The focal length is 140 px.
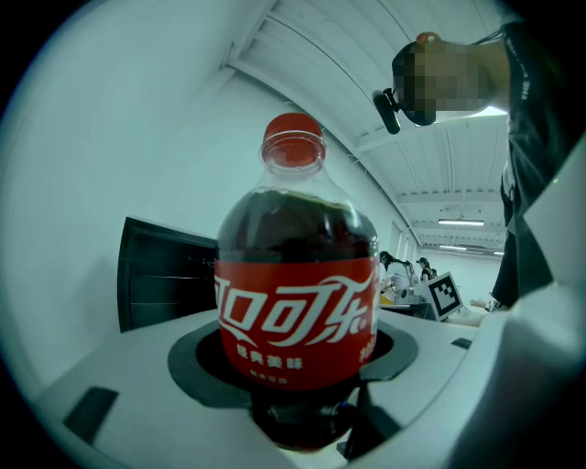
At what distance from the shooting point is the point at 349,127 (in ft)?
5.529

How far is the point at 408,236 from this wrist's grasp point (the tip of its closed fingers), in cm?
610.5

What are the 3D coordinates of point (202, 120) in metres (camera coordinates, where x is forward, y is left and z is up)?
(0.873, 0.803, 1.004)

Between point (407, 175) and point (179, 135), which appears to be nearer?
point (179, 135)

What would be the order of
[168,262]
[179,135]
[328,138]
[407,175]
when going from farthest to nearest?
[407,175]
[328,138]
[179,135]
[168,262]

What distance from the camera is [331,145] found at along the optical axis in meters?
1.799

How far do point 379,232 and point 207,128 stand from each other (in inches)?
131.40

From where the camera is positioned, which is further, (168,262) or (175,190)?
(175,190)

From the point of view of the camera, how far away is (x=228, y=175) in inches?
42.50

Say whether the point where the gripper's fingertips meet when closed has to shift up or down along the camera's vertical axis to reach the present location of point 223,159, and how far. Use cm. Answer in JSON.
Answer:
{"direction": "up", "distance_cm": 70.5}

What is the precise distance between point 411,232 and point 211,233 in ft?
20.548

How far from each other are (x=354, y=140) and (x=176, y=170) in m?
2.343

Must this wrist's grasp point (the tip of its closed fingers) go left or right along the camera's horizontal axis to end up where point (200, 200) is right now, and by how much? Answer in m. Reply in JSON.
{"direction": "left", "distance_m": 0.762}

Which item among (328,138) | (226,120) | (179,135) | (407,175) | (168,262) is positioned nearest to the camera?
(168,262)

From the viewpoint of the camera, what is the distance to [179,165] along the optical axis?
82.6 centimetres

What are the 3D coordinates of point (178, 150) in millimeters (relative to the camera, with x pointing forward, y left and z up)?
(800, 920, 666)

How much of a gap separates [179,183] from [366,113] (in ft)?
7.418

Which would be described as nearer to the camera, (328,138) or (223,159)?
(223,159)

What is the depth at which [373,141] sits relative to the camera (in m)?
1.618

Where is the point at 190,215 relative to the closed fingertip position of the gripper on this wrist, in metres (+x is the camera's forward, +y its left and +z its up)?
(0.821, 0.818, 0.202)

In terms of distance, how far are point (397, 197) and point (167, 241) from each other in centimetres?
415.7

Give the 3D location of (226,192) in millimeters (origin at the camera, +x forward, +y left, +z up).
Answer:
(1084, 577, 357)

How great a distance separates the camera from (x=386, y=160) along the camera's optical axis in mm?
2065

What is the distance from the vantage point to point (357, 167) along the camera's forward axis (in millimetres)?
2192

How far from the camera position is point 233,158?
1.086 metres

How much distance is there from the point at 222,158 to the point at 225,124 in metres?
0.360

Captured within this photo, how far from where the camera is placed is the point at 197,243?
0.433 m
